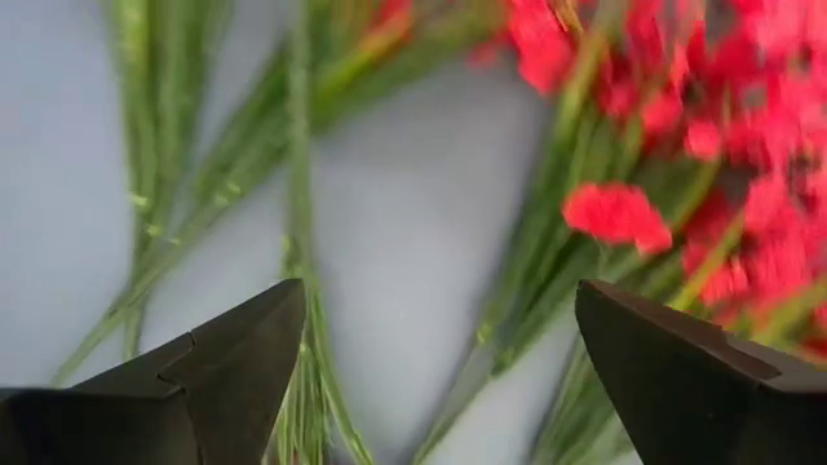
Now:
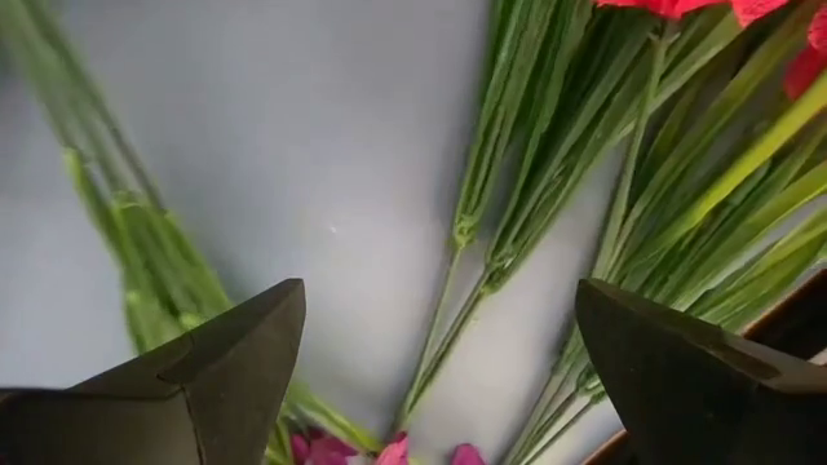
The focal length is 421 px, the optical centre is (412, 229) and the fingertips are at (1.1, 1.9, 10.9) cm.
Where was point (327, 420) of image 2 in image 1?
[358, 454]
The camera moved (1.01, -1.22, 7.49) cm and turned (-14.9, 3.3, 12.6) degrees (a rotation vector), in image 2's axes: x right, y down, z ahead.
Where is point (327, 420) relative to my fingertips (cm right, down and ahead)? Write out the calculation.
In image 1: (358, 454)
Lens distortion: small
Without the rotation = (358, 454) rotated by (14.9, -3.3, -12.6) degrees = (374, 337)
Parallax in y = 337 - 420 = -83 px
Pixels from centre = 337 - 229 = 108 px
Depth = (focal length · move down - pixels from centre · move ahead) / parallax = (421 · (-1.22) - 108 · 7.49) / (-83) = (-513.62 - 808.92) / (-83) = -1322.54 / (-83) = 15.9 cm
Right of the camera = (x - centre x) · depth / focal length = (327 - 412) · 15.9 / 421 = -3.2 cm
Down from the camera = (y - centre y) · depth / focal length = (420 - 229) · 15.9 / 421 = 7.2 cm
From the fingertips = (right, down, depth) - fingertips = (-3.2, 7.2, 15.9) - (1.1, 1.9, 10.9) = (-4.3, 5.3, 5.0) cm
If I closed now, would that point be between the fingertips? no
